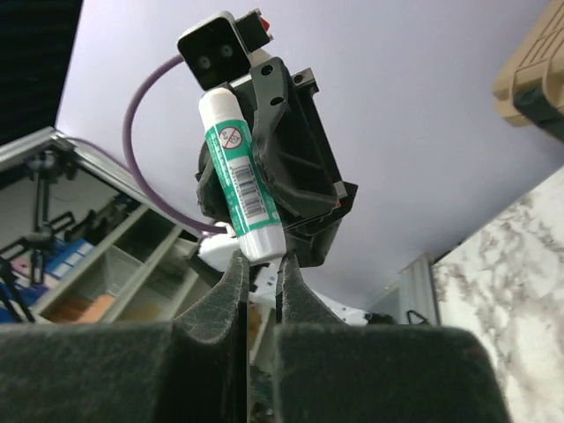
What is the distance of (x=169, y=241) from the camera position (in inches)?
102.08

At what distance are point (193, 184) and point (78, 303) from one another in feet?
5.31

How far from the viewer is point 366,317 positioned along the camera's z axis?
1.908ft

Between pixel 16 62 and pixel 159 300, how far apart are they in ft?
6.47

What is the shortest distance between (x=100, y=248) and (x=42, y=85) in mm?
1486

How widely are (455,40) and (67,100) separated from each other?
840 mm

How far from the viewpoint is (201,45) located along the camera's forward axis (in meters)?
0.24

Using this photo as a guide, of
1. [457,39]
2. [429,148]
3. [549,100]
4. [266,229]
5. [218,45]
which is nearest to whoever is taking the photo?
[266,229]

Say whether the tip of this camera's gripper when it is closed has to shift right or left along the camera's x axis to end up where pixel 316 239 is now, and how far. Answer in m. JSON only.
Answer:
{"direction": "right", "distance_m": 0.037}

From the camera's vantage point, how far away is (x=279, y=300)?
93mm

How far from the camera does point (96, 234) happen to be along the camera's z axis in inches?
94.13

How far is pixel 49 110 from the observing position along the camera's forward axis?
2806 millimetres

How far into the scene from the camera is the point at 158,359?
32mm

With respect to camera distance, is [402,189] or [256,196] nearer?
[256,196]

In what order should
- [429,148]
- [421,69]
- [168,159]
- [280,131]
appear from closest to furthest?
[280,131]
[421,69]
[429,148]
[168,159]

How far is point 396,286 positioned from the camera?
0.85m

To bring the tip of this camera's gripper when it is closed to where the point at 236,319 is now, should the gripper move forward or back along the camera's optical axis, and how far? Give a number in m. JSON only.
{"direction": "back", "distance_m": 0.071}

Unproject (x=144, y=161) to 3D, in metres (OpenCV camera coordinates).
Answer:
(-0.346, -0.129, 0.846)

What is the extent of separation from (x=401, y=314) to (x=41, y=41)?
3.00 meters

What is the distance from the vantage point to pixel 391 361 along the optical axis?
0.03 metres

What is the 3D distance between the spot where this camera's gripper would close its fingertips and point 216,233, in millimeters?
361

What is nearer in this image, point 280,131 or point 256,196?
point 256,196

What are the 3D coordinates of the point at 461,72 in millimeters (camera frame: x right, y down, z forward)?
(307, -245, 594)

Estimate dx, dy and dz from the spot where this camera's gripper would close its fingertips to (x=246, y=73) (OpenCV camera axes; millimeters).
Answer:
(-22, -121, 100)

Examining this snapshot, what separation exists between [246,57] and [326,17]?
44.0 centimetres

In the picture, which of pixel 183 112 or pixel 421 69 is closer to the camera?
pixel 421 69

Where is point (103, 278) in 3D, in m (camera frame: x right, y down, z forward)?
(-1.143, 0.404, 2.164)
